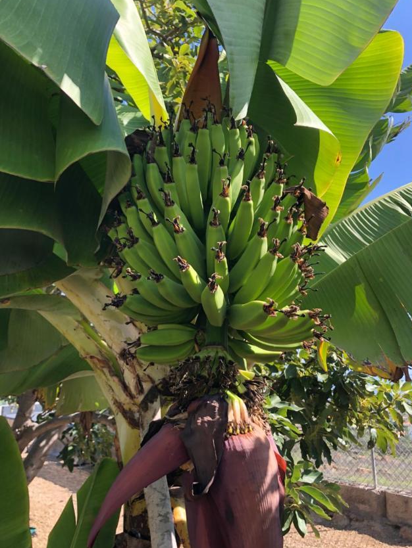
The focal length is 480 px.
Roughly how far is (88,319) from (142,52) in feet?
3.19

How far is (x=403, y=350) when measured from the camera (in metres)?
1.59

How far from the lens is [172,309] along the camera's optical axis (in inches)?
53.7

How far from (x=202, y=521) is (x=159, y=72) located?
2904 mm

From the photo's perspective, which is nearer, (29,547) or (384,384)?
(29,547)

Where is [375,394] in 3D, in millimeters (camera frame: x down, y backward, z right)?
(1003, -4021, 1408)

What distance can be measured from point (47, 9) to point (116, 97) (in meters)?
1.10

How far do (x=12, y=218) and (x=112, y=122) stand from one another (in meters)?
0.41

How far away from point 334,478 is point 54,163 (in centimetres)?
703

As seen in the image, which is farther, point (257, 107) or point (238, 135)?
point (257, 107)

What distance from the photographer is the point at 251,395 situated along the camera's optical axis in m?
1.25

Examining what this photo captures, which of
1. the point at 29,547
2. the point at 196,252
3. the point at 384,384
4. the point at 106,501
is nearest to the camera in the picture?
the point at 106,501

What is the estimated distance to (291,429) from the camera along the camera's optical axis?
9.94ft

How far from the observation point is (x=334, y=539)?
6137 millimetres

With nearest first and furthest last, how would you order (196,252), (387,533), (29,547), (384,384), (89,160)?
1. (196,252)
2. (89,160)
3. (29,547)
4. (384,384)
5. (387,533)

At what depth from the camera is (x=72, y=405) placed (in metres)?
3.02

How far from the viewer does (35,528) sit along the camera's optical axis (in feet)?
21.1

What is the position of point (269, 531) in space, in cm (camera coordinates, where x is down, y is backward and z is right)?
(54, -103, 13)

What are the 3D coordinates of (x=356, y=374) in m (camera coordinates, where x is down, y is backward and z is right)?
(0.79, -3.81, 1.18)

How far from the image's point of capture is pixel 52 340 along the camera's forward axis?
2418mm

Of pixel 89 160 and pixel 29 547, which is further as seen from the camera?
pixel 29 547

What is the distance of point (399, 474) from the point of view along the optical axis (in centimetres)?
634

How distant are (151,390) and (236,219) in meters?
0.76
